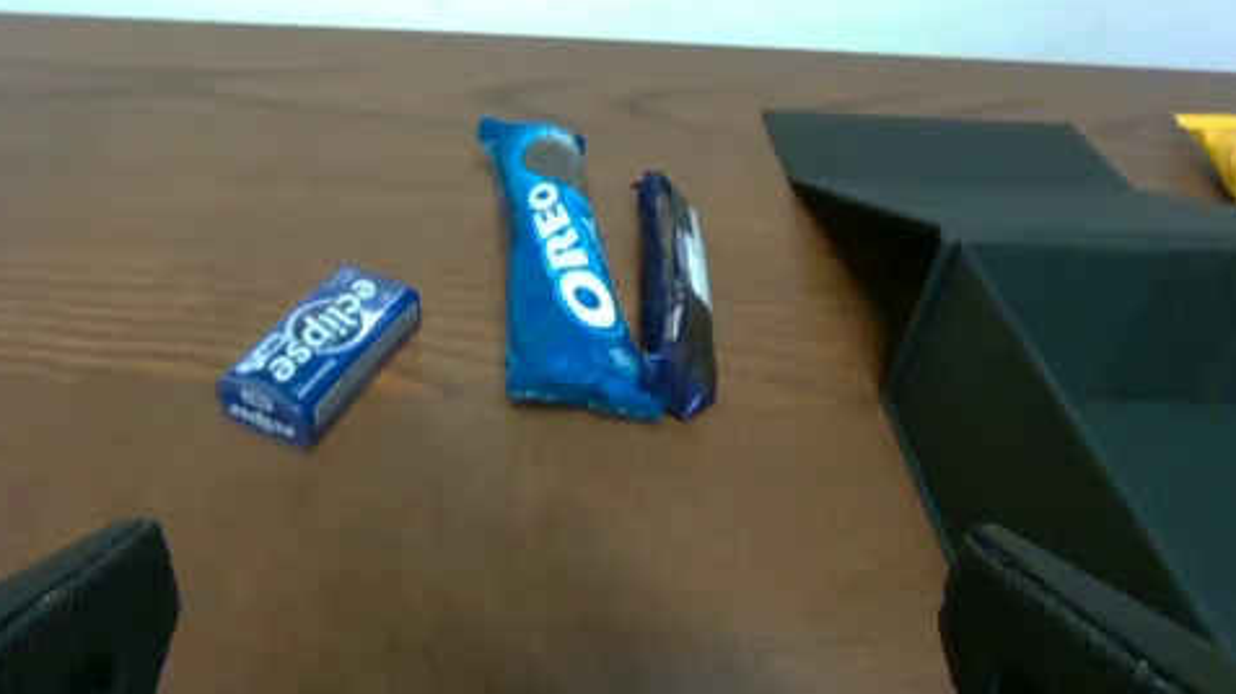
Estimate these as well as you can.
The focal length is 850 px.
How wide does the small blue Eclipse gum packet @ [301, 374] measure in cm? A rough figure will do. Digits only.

4

